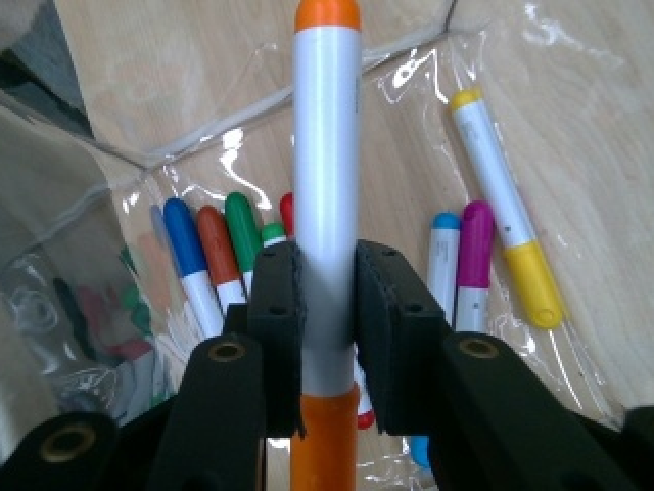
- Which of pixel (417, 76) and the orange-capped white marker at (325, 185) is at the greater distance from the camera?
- Pixel (417, 76)
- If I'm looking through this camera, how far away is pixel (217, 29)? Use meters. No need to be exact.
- 0.27 m
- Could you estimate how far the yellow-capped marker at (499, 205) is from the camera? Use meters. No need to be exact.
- 0.24 m
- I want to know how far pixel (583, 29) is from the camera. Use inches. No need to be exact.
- 10 in
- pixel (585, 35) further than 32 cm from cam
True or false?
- False
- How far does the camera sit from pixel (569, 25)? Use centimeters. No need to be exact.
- 26 cm
